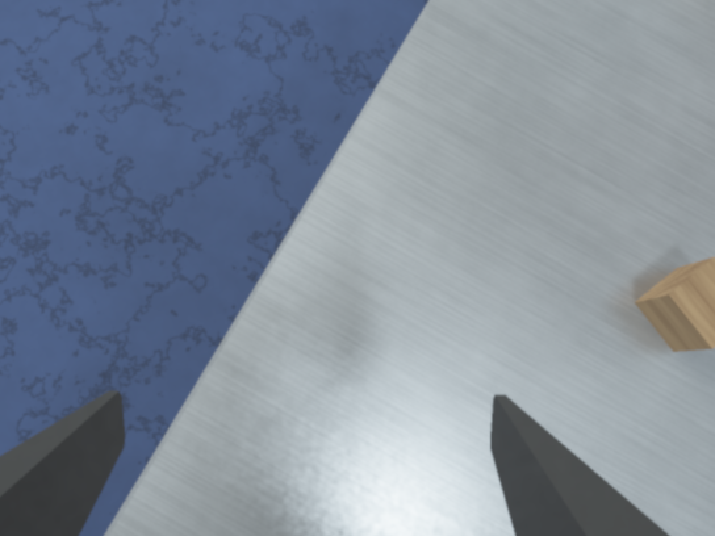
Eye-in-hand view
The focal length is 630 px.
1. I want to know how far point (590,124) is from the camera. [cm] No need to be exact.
The depth is 29 cm.
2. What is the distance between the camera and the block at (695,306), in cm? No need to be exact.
25 cm from the camera.
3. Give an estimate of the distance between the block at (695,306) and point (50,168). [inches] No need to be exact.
Around 43 in.
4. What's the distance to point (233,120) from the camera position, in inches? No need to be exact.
About 45 in from the camera.
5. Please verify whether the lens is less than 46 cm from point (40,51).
no
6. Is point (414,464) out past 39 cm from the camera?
no
